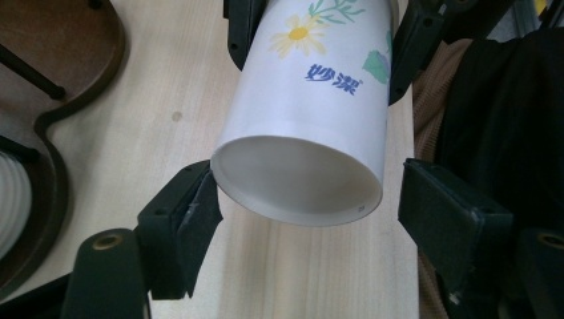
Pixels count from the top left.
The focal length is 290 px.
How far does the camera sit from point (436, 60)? 27.9 cm
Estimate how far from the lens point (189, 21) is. 19.5 cm
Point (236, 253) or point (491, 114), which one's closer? Point (236, 253)
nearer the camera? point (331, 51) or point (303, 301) Point (331, 51)
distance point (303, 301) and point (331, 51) 12.7 cm
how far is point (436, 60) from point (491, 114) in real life 7.7 cm
